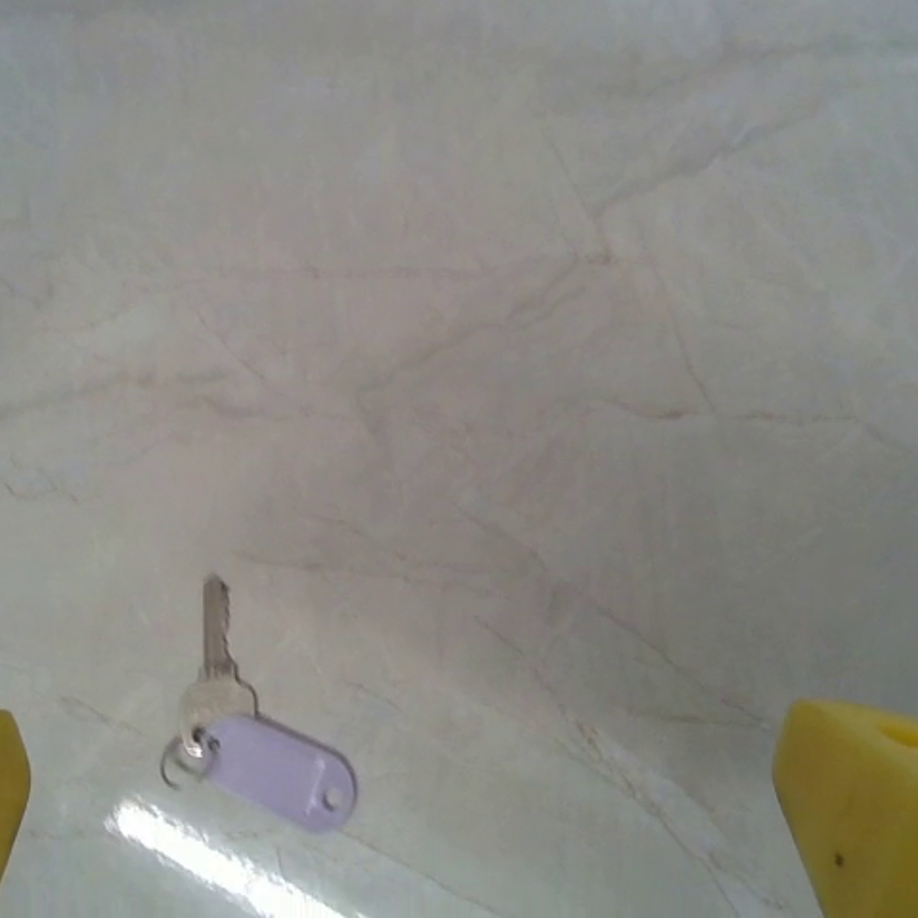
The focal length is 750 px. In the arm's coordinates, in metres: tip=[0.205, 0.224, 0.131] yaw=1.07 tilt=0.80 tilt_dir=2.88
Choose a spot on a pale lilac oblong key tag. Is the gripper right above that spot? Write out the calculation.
Pale lilac oblong key tag: at (264, 764)
Spot straight below the gripper: (502, 720)
Gap right in the picture ≈ -0.069 m
Gap up in the picture ≈ -0.012 m
Picture right, in the arm's axes = (cos(yaw), sin(yaw)) = (cos(1.07), sin(1.07)) = (0.480, 0.877)
Picture up, in the arm's axes = (-sin(yaw), cos(yaw)) = (-0.877, 0.480)
Move = gap right × picture right + gap up × picture up = -0.069 × (0.480, 0.877) + (-0.012) × (-0.877, 0.480) = (-0.023, -0.066) m
Target = tip + move = (0.205, 0.224) + (-0.023, -0.066) = (0.182, 0.158) m
Length of the move = √((-0.023)² + (-0.066)²) = 0.070 m
Lined up (within 0.02 m)? 0.070 ≥ 0.02, so no
